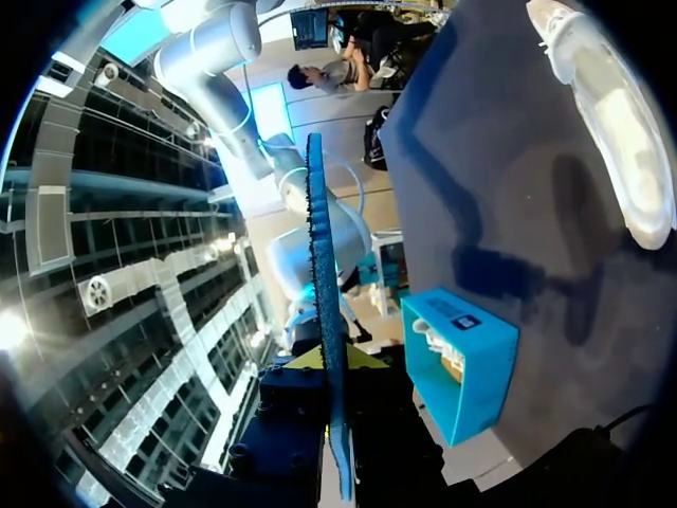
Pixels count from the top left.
- distance from camera to the spot at column 168, row 283: 399cm
- Euclidean distance the spot at column 318, row 104 to the spot at column 177, row 191: 466cm
- the spot at column 276, row 288 camera depth: 253cm
- distance from camera to the spot at column 513, row 252: 32cm
- z offset the spot at column 177, row 191 from the spot at column 357, row 285: 242cm
- proximity winner the spot at column 412, row 313 vs the spot at column 318, row 104: the spot at column 412, row 313
